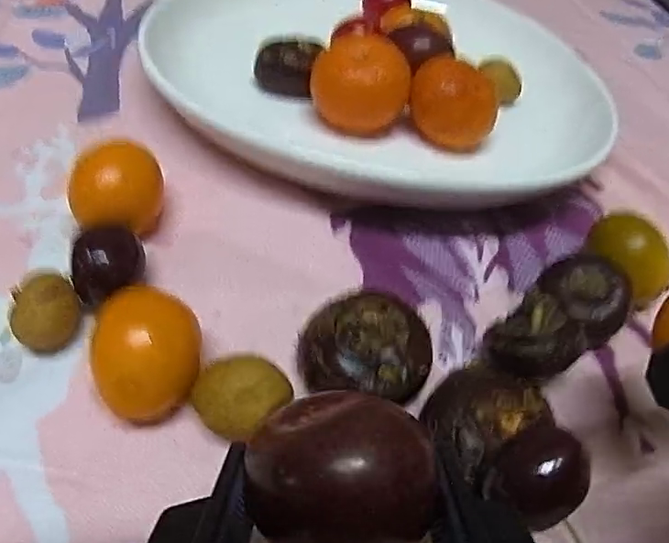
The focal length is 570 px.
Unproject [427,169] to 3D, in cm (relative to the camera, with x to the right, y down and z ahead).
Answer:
(4.2, -4.7, 25.1)

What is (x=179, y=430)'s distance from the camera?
161mm

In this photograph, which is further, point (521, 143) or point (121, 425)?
point (521, 143)

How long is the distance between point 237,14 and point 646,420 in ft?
1.021

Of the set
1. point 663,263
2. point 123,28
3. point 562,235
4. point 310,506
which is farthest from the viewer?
point 123,28

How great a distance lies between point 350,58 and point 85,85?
148 millimetres

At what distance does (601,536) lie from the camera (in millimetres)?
152

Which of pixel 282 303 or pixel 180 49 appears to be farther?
pixel 180 49

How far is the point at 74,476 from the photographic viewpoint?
5.73 inches

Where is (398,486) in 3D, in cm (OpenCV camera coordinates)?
(1.1, 3.7, 9.3)

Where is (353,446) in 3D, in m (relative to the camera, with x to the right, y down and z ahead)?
(0.003, 0.030, 0.094)

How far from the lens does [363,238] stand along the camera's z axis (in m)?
0.219

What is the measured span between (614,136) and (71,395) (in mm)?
262

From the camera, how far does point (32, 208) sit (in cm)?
21.4

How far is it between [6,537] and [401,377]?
0.128 metres

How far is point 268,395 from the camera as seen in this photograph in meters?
0.152

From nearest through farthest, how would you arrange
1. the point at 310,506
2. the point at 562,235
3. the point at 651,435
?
the point at 310,506
the point at 651,435
the point at 562,235

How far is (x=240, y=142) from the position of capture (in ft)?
0.679

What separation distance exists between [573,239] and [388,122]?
0.333 ft

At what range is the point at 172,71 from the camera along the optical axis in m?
0.256

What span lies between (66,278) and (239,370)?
0.075m

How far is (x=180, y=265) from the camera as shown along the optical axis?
20.2cm

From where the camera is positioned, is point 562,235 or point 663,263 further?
point 562,235
